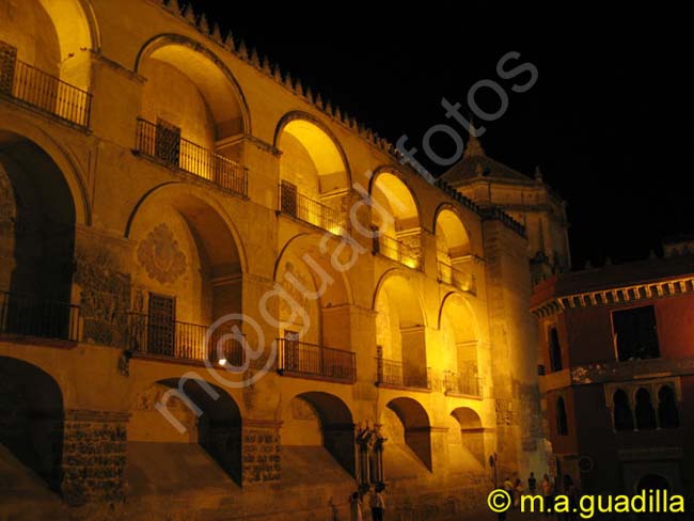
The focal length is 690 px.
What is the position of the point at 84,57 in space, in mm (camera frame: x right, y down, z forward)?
(-5575, -4326, 14727)

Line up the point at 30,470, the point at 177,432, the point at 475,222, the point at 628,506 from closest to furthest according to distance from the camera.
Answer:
the point at 30,470, the point at 177,432, the point at 628,506, the point at 475,222

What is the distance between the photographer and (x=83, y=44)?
14.9 m

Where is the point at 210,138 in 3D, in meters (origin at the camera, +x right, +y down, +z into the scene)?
(-3.75, -3.37, 19.09)

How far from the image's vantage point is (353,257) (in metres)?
22.5

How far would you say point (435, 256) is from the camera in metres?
27.9

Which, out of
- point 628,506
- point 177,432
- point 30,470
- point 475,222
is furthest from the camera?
point 475,222

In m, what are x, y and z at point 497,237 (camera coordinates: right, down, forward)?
(7.03, -1.08, 32.44)

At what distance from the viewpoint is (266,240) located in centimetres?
1859

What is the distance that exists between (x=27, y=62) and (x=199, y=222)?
532 cm

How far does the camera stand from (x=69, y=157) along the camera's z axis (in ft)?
45.2

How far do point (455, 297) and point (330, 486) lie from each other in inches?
468

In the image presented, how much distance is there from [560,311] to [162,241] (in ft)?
48.1

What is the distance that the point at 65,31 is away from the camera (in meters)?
15.1

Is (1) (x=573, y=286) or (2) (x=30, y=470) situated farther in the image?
(1) (x=573, y=286)

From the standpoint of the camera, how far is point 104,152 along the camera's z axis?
574 inches

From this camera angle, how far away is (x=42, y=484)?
491 inches

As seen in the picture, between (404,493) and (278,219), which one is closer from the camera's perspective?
(278,219)

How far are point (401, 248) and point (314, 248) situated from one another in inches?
264

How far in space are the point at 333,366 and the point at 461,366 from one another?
10.2 metres

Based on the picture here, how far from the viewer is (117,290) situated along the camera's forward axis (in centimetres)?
1423

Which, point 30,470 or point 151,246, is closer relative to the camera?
point 30,470

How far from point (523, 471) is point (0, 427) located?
74.7 feet
